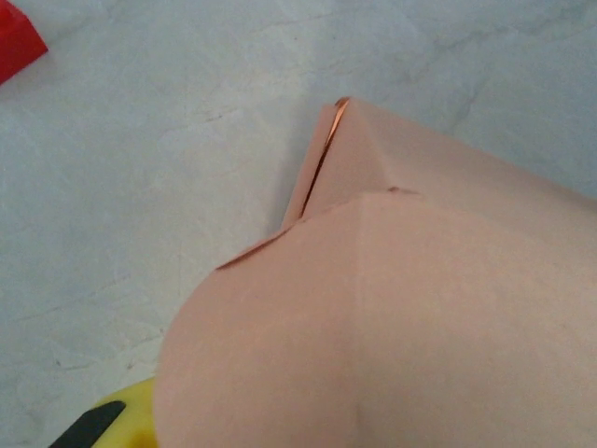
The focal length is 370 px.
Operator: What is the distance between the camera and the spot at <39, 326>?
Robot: ~5.3 inches.
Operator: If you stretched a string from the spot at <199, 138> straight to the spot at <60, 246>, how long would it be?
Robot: ~2.8 inches.
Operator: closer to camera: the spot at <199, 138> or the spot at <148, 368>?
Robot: The spot at <148, 368>.
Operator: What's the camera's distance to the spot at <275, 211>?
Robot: ~6.4 inches.
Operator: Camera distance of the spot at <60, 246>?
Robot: ~5.6 inches.
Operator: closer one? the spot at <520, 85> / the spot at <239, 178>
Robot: The spot at <239, 178>.
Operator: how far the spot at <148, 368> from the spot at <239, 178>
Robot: ~3.4 inches.
